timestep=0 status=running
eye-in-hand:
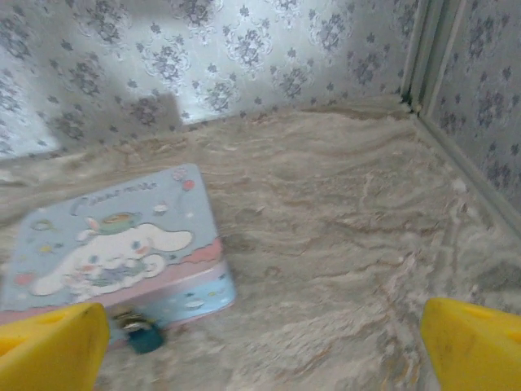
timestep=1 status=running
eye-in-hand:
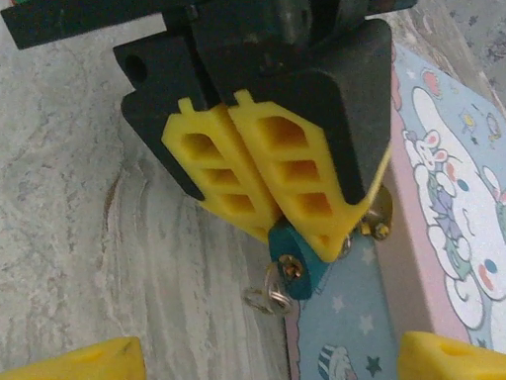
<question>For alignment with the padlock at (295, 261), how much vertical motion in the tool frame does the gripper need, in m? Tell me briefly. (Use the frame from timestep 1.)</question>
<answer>0.006m up.</answer>
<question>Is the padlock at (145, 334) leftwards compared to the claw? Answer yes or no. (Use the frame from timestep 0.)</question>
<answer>yes</answer>
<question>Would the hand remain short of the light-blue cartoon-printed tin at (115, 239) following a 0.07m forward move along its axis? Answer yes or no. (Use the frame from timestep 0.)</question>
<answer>yes</answer>
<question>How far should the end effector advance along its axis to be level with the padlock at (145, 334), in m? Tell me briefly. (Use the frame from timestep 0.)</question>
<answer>0.117m more.</answer>
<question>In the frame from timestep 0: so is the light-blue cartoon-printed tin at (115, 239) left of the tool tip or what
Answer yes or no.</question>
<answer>yes</answer>
